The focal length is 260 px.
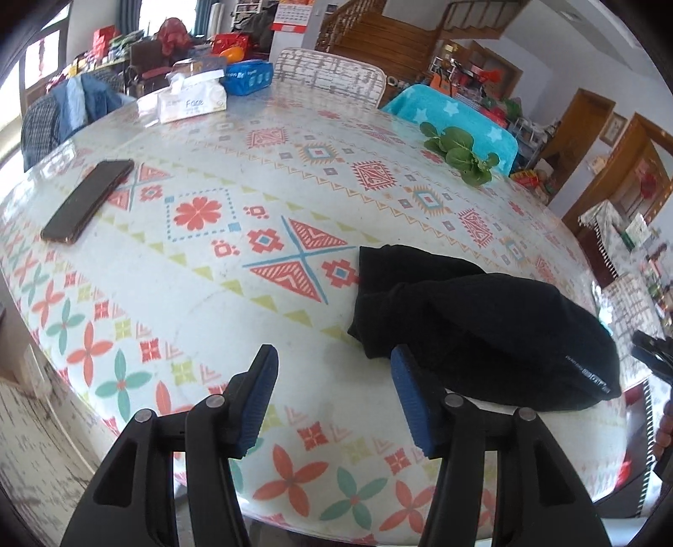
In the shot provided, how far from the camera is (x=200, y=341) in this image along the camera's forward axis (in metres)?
0.17

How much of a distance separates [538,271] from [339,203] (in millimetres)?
379

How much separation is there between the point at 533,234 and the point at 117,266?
0.71m

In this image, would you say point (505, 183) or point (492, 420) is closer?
point (492, 420)

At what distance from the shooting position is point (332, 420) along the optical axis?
164 mm

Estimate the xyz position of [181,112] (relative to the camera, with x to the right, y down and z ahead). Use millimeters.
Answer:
(-288, -320, 346)

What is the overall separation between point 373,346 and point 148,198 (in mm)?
292

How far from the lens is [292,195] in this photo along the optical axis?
0.29 metres

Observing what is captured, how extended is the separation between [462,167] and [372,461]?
591 mm

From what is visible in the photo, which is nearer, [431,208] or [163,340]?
[163,340]

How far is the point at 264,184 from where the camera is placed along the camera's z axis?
0.952 feet

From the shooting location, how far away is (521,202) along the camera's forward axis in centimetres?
54.8

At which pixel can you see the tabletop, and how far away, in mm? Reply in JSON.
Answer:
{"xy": [219, 269], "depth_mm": 209}

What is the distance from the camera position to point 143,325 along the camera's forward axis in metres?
0.16

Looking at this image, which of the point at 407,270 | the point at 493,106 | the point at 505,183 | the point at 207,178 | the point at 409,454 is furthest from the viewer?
the point at 493,106

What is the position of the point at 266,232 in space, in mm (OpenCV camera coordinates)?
(-68, -50, 247)

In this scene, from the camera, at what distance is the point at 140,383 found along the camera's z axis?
0.452 feet

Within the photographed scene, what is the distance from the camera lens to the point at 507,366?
0.20 m
